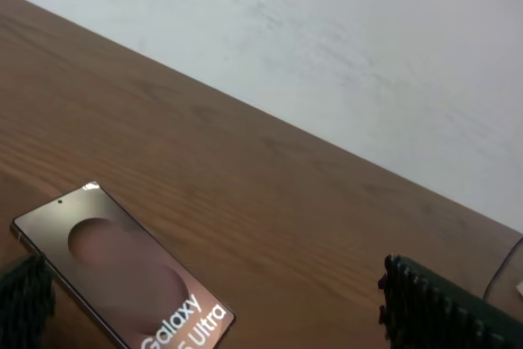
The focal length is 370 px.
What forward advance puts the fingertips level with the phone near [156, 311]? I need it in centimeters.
10.4 cm

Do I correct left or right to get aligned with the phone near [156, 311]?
Left

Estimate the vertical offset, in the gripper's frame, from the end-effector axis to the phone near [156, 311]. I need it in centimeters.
Down 13.9 cm

